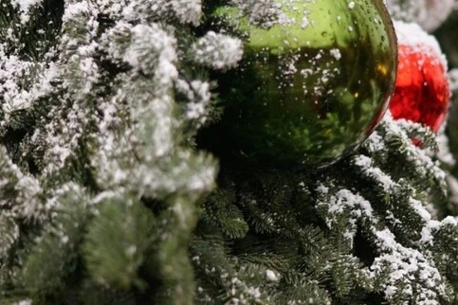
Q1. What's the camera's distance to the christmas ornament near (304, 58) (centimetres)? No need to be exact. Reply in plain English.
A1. The depth of the christmas ornament near (304, 58) is 67 centimetres.

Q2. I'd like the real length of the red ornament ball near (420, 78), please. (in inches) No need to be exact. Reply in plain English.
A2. The overall length of the red ornament ball near (420, 78) works out to 3 inches.

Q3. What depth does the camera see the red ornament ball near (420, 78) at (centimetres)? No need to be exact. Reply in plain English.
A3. From the viewpoint of this photo, the red ornament ball near (420, 78) is 80 centimetres away.

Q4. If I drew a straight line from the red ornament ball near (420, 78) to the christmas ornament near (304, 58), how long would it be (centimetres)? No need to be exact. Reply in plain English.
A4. Going straight from the red ornament ball near (420, 78) to the christmas ornament near (304, 58) covers 16 centimetres.

